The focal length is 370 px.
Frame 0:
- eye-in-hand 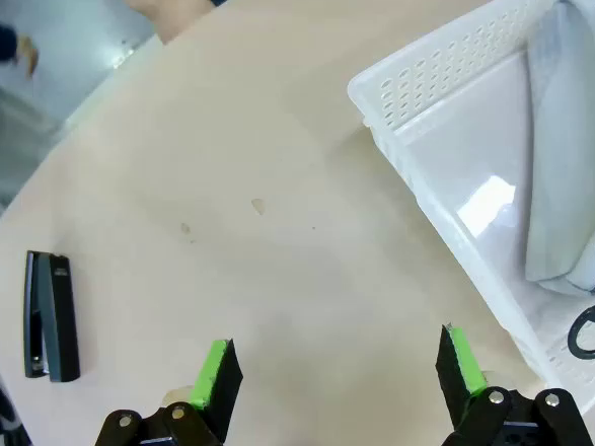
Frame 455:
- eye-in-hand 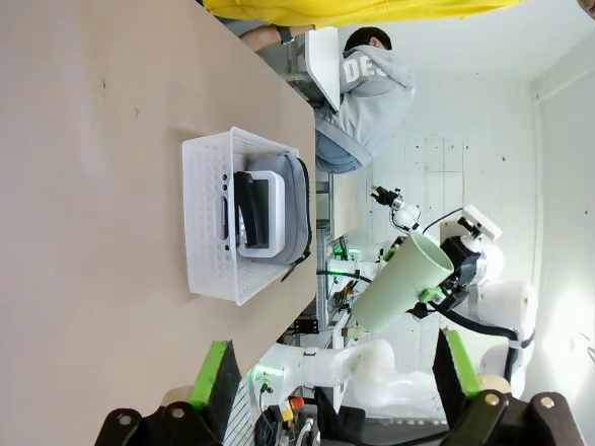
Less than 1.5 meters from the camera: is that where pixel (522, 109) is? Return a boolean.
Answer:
false
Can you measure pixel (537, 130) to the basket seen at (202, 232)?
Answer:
3.657 meters
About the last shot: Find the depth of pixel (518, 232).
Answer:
3.114 meters
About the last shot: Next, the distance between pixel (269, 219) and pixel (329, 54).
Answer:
1.119 meters
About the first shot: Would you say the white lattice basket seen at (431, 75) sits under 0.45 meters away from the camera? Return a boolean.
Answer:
true
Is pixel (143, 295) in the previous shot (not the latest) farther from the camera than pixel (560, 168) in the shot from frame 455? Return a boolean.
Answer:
false
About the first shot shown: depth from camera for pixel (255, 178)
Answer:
0.265 meters
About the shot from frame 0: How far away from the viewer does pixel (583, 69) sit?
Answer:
0.177 meters
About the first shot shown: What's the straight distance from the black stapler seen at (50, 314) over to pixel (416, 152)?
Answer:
0.321 meters
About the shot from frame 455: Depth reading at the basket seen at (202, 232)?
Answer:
0.437 meters
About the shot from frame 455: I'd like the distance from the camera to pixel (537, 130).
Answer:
2.984 meters
